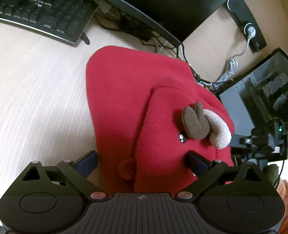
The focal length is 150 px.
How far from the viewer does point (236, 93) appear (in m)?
0.51

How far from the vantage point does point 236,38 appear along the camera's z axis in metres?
0.43

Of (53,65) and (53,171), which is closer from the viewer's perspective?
(53,171)

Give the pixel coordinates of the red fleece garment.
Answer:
[133,97]

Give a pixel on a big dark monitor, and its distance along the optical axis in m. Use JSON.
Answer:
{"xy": [160, 8], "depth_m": 0.226}

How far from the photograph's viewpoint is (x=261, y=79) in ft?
1.37

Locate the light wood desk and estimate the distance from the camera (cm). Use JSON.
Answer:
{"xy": [26, 89], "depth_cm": 13.4}

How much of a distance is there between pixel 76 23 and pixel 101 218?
275 millimetres

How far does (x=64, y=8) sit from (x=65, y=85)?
16.0 centimetres

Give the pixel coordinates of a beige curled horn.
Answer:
[219,133]

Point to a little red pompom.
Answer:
[127,167]

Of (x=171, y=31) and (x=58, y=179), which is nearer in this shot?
(x=58, y=179)

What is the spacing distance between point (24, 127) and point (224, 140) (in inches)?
8.65

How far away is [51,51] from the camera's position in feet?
0.59

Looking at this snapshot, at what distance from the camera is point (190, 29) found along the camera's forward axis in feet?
0.86

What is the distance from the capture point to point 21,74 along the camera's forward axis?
0.440ft

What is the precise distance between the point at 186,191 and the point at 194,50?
0.57m

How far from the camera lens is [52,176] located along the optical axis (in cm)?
7.6

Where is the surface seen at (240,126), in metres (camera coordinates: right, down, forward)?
(0.352, 0.034, 0.448)

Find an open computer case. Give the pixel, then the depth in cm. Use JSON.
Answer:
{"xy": [259, 105], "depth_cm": 40.9}

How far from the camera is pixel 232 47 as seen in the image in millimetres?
471

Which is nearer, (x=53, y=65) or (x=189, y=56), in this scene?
(x=53, y=65)

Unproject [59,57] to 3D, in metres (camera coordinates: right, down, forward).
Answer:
(-0.133, -0.093, 0.186)
